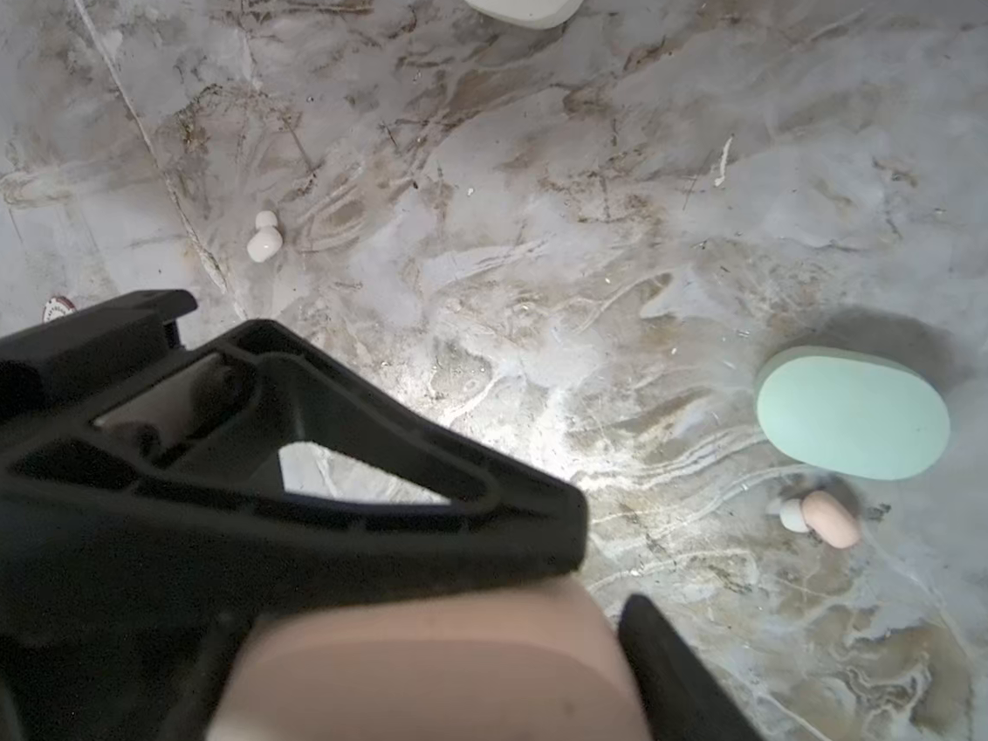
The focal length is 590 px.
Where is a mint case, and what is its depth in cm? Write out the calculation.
Position in the image: (852, 415)
Edges: (840, 473), (866, 354)
Apparent span = sqrt((866 - 840)^2 + (473 - 354)^2) = 122 px
True span: about 4.3 cm
Distance from the camera = focal length * true span / apparent span = 590 * 4.3 / 122 = 20.8 cm
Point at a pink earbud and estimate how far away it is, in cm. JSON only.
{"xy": [826, 519], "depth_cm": 23.3}
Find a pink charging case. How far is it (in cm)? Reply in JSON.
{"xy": [424, 729], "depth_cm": 7.2}
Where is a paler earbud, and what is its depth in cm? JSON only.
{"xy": [263, 240], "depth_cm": 32.9}
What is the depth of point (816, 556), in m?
0.247
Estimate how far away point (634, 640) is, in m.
0.086
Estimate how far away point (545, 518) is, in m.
0.087
